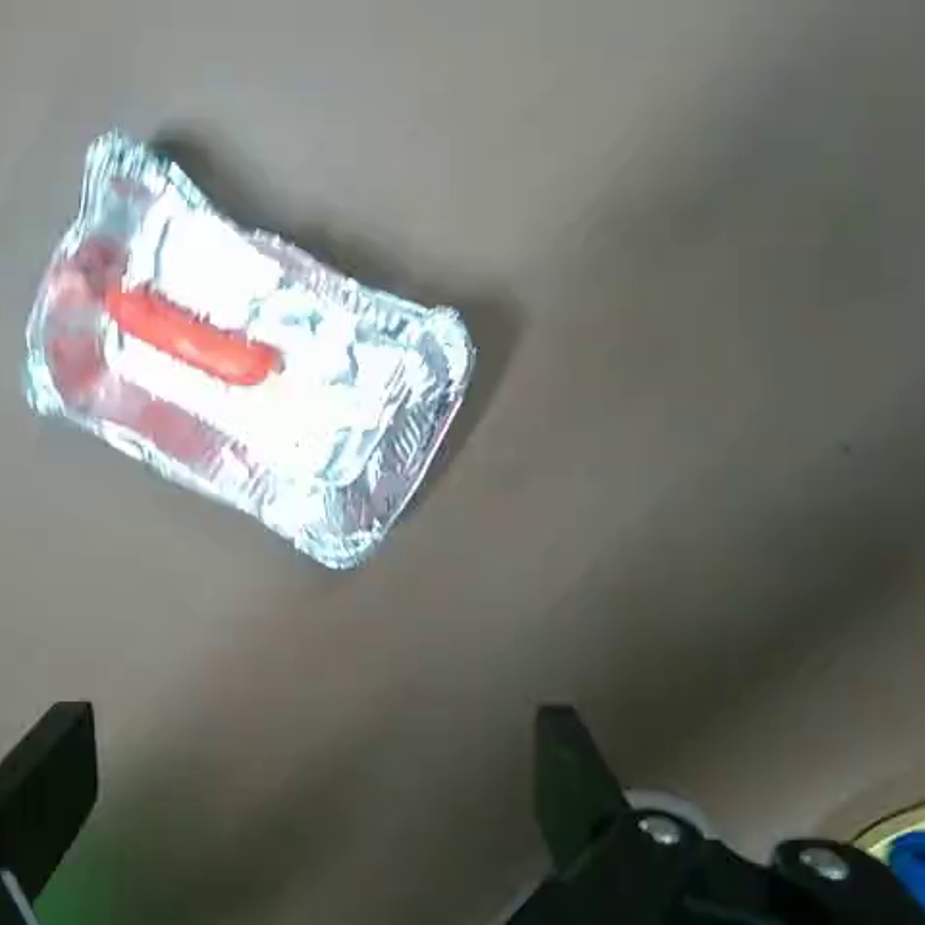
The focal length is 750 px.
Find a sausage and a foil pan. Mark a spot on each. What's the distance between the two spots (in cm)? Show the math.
Sausage: at (226, 355), depth ≈ 42.9 cm
Foil pan: at (272, 384), depth ≈ 43.6 cm
Difference across the image ≈ 3.0 cm
Depth difference = 43.6 - 42.9 = 0.7 cm
Total distance = √(difference across the image² + depth difference²) = √(3.0² + 0.7²) = 3.1 cm
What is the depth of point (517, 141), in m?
0.385
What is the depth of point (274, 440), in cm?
44.2
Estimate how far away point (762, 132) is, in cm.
37.2
